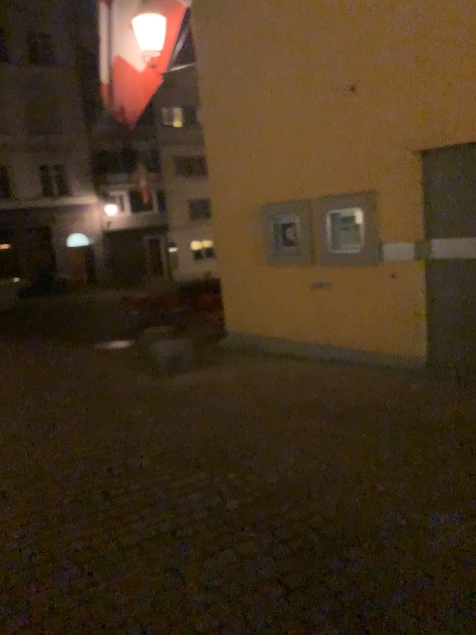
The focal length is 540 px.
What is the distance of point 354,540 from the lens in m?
2.56

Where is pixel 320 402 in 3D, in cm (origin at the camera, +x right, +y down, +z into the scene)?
(72, 80, 467)

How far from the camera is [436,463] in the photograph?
3279 millimetres

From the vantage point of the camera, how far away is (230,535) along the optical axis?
2682mm

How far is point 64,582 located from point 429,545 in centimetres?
167

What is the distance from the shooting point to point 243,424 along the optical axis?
429 centimetres

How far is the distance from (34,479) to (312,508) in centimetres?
190

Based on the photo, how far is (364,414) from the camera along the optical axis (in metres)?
4.27

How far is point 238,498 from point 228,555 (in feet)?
1.79

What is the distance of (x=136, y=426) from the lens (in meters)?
4.42

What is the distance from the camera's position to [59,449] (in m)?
4.09

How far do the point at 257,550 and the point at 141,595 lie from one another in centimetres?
57

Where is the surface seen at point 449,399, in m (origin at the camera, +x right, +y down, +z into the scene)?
(1.70, 0.71, 4.29)

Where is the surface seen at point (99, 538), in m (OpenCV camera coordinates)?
(-0.71, 1.17, 2.76)

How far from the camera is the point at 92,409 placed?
5.00 m

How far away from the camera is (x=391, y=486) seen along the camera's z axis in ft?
10.1
